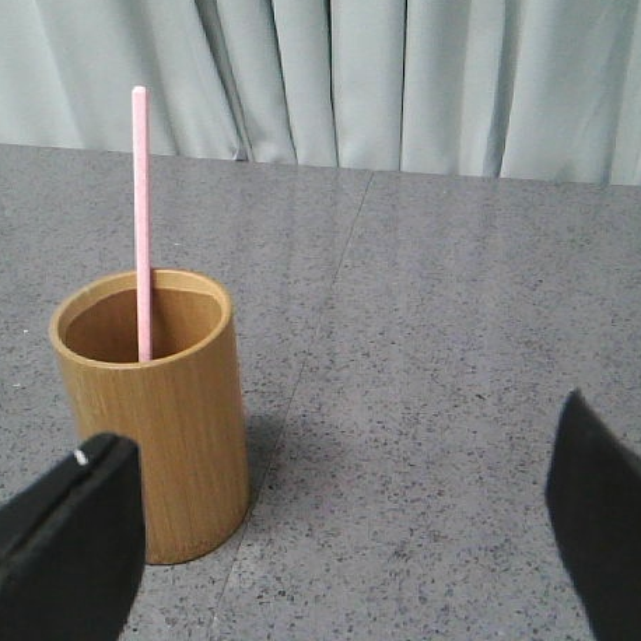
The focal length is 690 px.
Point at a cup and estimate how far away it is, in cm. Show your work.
Location: (174, 402)
Endpoints: (83, 437), (240, 390)
Apparent span = sqrt((240 - 83)^2 + (437 - 390)^2) = 164 px
Physical span: about 7.4 cm
Distance from the camera = focal length * physical span / apparent span = 690 * 7.4 / 164 = 31.1 cm
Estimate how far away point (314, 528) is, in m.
0.374
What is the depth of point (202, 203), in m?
0.711
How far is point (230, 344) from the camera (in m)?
0.322
